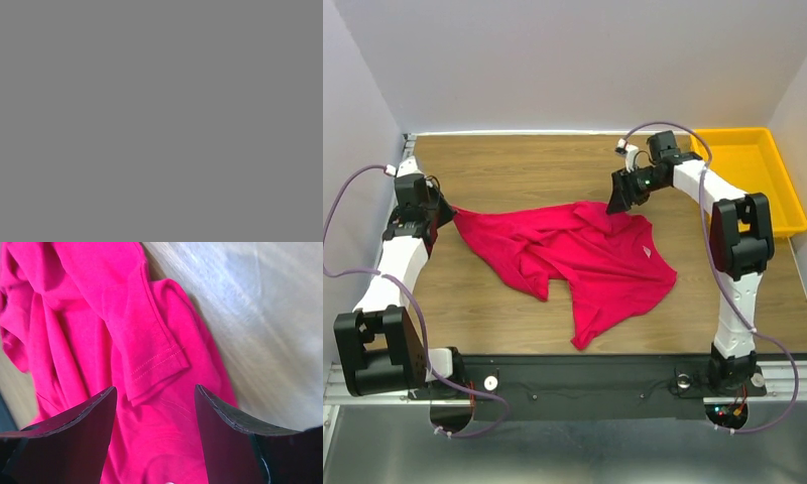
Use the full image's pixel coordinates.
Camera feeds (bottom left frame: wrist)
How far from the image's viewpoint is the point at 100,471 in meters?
0.109

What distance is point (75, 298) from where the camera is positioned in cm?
25.0

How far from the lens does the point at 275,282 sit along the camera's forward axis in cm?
15.7

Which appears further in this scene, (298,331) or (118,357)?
(118,357)

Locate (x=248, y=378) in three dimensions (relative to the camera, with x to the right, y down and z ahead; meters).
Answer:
(0.077, 0.014, 0.177)

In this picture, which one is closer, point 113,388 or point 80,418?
point 80,418

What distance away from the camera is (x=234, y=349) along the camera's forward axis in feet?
0.589

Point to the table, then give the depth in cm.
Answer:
[262, 317], 16.5 cm

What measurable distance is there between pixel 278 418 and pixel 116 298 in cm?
17.5

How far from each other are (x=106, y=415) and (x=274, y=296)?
0.155 metres

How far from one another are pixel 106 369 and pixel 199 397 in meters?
0.148

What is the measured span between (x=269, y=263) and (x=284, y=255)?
11 millimetres

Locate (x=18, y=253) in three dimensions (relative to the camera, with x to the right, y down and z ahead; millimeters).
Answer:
(-175, -133, 243)

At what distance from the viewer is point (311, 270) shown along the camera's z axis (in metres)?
0.146

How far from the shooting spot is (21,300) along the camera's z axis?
0.280 m

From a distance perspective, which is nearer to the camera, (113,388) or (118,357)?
(113,388)

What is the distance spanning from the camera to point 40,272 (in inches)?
9.52

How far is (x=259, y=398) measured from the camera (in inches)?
6.86
